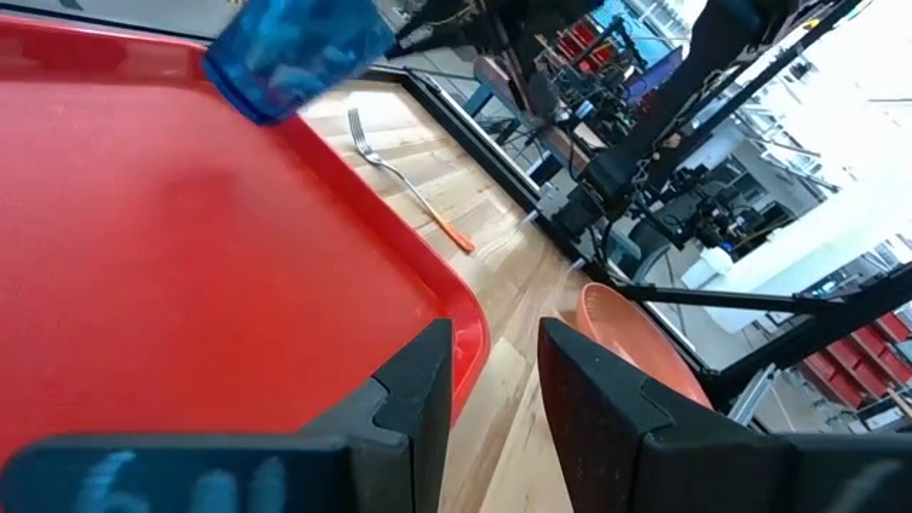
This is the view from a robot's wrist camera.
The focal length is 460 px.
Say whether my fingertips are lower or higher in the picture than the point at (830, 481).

Higher

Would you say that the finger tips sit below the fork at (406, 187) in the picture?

Yep

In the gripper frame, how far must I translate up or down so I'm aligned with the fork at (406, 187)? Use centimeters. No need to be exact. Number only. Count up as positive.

-4

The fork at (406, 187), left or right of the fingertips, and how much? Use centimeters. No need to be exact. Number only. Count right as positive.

-7

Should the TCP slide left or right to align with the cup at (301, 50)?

left

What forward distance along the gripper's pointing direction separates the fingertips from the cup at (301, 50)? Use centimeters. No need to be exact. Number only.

23

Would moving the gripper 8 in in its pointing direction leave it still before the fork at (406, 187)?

Yep

